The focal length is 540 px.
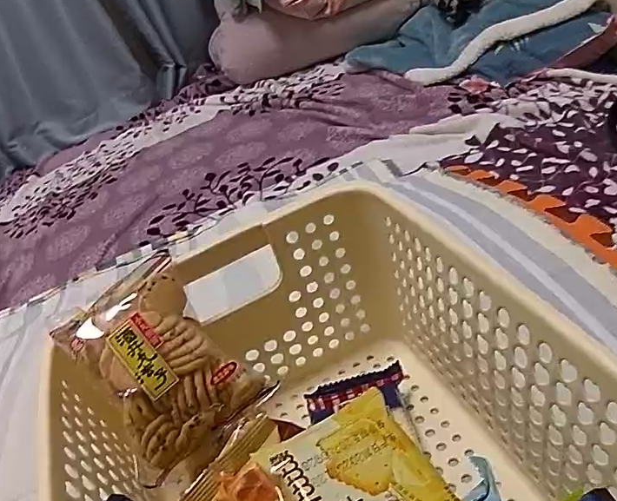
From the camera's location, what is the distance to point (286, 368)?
31.2cm

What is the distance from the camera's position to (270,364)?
308 mm

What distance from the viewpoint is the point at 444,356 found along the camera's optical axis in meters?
0.257

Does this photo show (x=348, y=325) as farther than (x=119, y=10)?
No

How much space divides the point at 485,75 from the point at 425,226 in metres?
0.870

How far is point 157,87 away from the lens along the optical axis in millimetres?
1491

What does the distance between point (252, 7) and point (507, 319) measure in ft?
4.175

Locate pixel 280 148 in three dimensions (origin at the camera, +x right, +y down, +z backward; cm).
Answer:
(-5.1, -18.1, -94.1)

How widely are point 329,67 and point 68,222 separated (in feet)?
2.366

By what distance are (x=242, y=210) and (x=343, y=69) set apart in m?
0.644

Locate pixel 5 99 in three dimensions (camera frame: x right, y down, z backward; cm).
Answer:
(-90.7, -48.8, -138.4)

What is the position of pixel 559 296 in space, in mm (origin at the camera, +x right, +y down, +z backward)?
(159, 26, -315)

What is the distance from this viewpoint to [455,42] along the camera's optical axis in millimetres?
1055

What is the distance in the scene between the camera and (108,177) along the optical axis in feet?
3.651

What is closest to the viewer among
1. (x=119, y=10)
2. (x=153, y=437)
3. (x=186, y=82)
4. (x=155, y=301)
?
(x=153, y=437)

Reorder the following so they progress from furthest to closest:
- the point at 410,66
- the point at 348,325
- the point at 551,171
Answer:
1. the point at 410,66
2. the point at 551,171
3. the point at 348,325

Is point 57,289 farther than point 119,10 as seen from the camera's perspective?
No

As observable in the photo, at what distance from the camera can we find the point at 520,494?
21.1 cm

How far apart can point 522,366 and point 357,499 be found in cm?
7.9

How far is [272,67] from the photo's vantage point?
4.319 feet

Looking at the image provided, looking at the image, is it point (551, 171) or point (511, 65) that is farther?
point (511, 65)

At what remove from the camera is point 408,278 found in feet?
0.887

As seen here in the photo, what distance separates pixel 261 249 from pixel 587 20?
1018 millimetres
